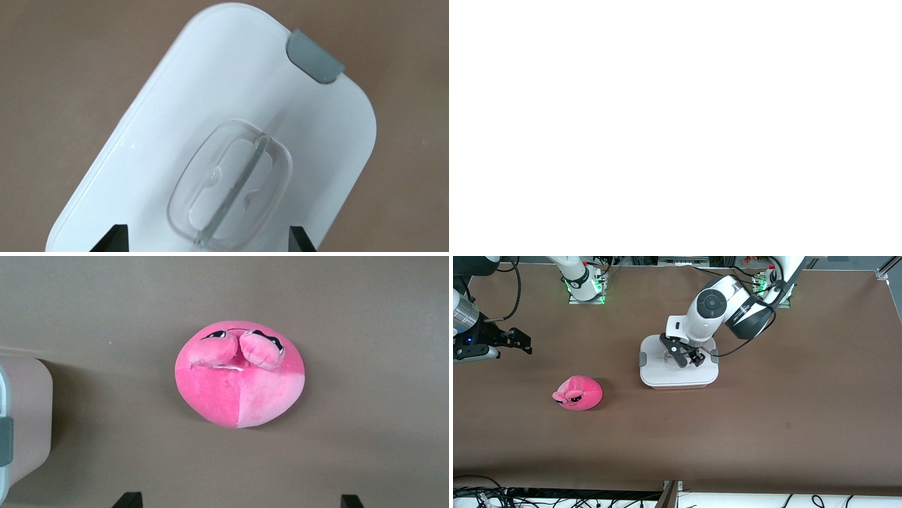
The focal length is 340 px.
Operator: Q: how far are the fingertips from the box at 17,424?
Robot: 436 millimeters
